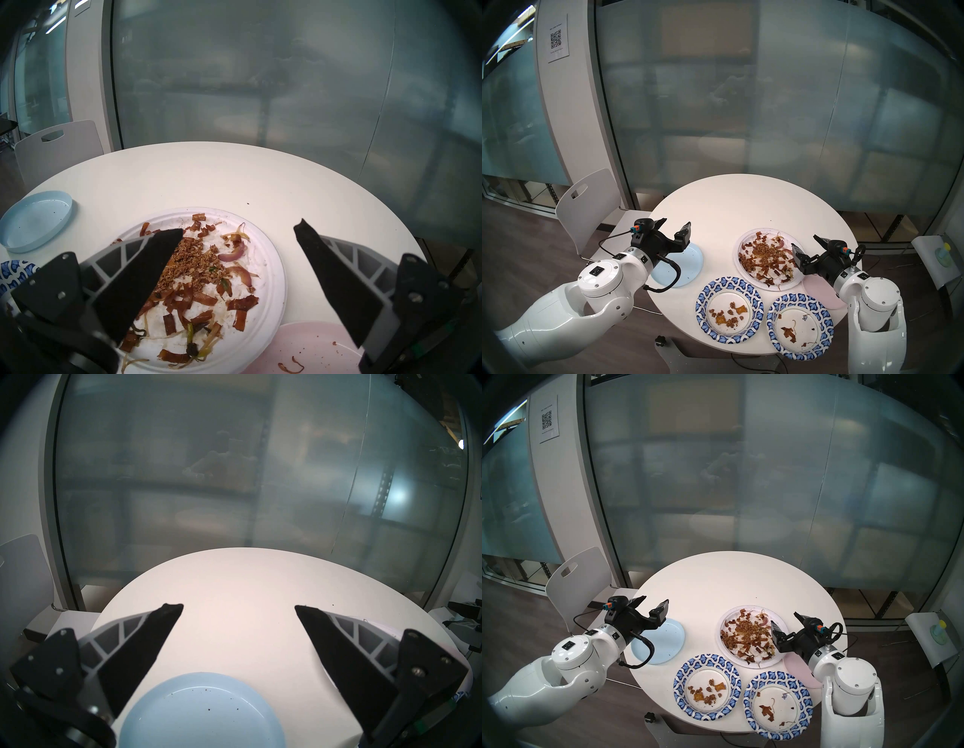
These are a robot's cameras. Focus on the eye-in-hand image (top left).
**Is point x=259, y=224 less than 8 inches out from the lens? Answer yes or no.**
No

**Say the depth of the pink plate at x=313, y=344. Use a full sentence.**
The photo places the pink plate at x=313, y=344 at a depth of 6.5 inches.

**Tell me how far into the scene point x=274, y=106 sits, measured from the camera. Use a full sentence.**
The depth of point x=274, y=106 is 29.1 inches.

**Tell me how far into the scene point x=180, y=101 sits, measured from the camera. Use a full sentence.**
The depth of point x=180, y=101 is 34.9 inches.

